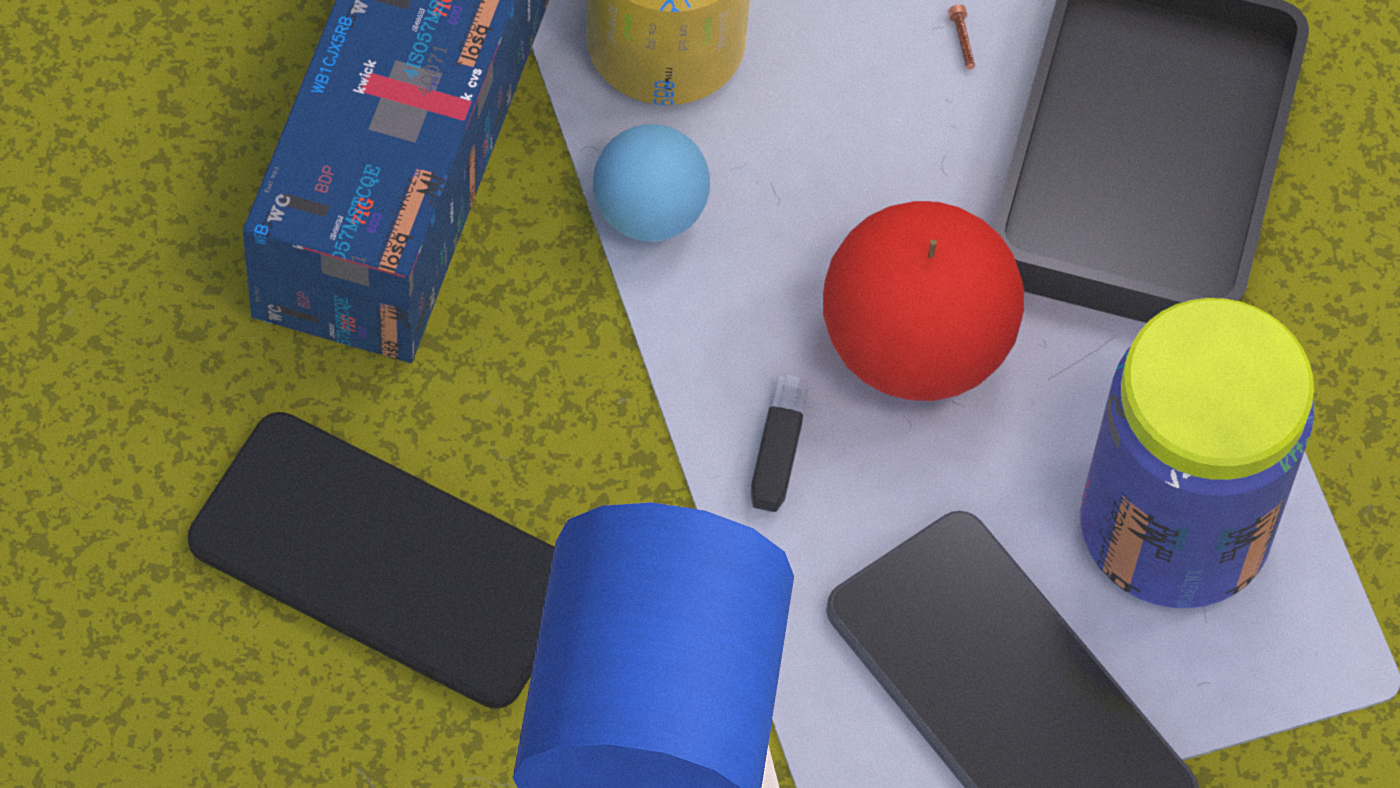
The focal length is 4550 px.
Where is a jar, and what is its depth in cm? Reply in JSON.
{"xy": [1197, 452], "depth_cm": 163.0}
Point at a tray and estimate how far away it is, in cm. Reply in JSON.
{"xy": [1150, 150], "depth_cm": 182.7}
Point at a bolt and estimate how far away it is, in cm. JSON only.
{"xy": [958, 18], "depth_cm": 185.0}
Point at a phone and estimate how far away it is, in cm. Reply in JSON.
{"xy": [379, 557], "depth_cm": 172.7}
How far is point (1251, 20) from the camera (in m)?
1.850
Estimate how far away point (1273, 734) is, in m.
1.717
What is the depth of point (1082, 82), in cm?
184.1
